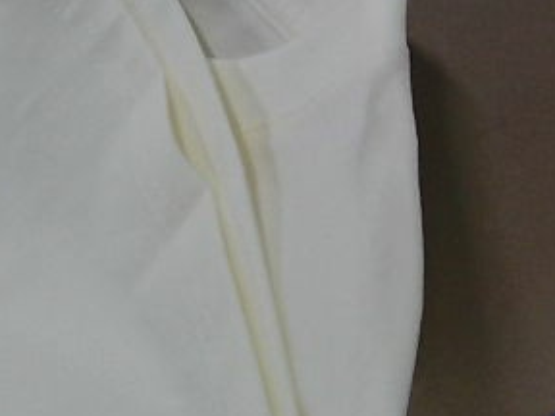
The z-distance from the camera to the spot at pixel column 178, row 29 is 0.244 m.
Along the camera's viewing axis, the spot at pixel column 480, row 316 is 0.261 m out.
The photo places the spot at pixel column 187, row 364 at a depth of 0.229 m.
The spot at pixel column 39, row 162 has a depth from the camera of 0.261 m.
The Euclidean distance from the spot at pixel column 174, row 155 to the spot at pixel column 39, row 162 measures 0.049 m.
